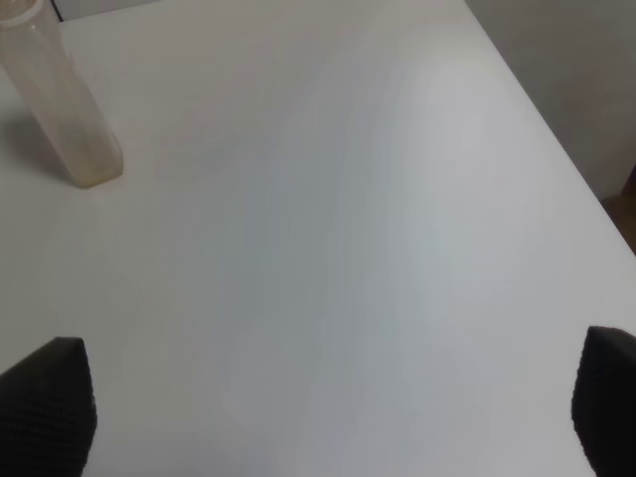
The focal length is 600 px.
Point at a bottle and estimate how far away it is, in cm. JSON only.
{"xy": [63, 104], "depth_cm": 43.1}
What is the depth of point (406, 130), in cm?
49.2
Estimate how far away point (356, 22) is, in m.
0.595
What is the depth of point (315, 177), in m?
0.468
